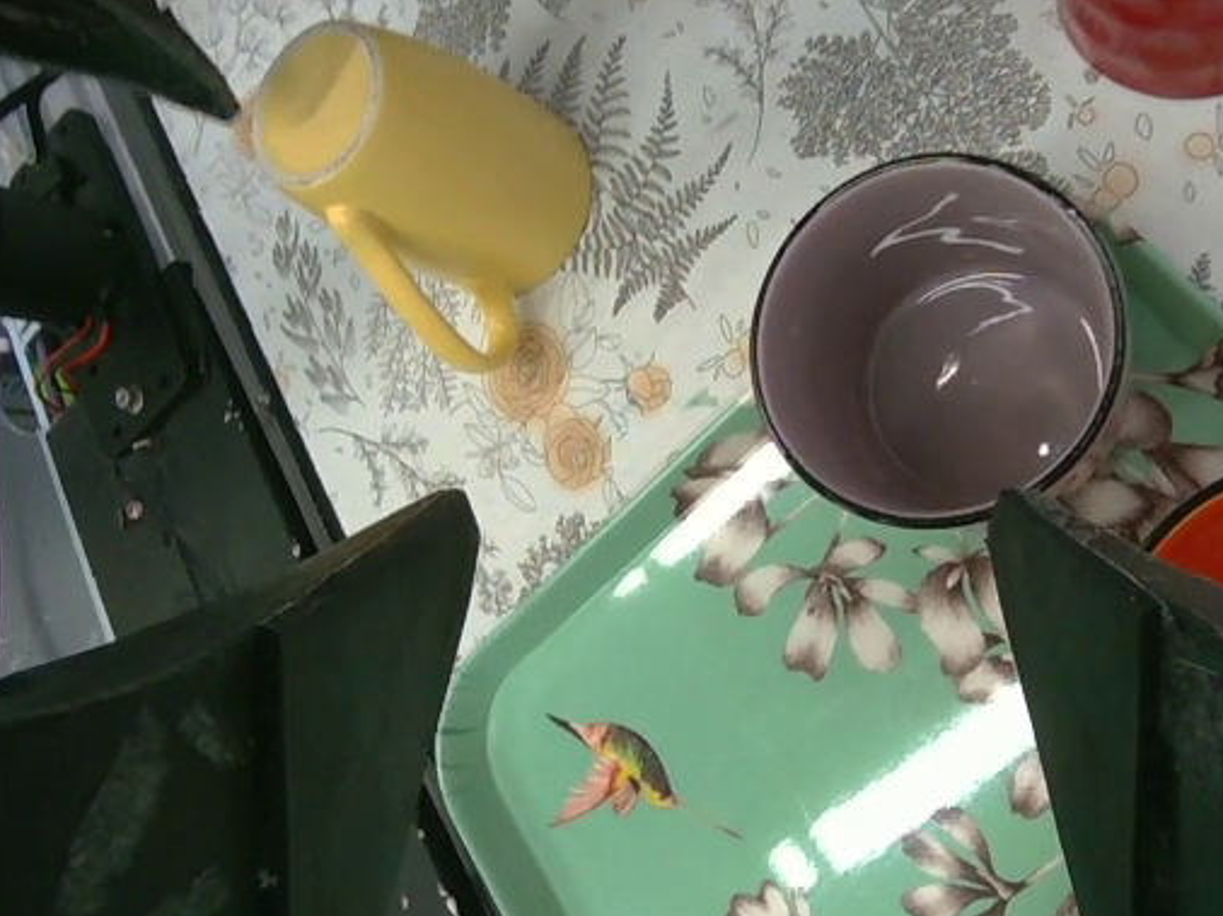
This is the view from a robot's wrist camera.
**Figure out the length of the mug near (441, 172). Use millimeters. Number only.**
119

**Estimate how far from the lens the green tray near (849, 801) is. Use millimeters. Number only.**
300

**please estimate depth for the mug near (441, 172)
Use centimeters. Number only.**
31.5

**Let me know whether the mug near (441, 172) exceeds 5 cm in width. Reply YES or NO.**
YES

